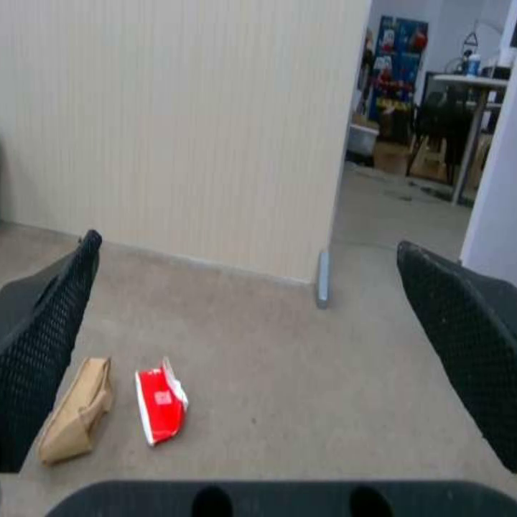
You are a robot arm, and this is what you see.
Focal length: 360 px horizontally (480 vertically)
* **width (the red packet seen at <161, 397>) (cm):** 9.1
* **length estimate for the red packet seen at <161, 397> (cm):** 14.7
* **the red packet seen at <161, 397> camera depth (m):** 0.720
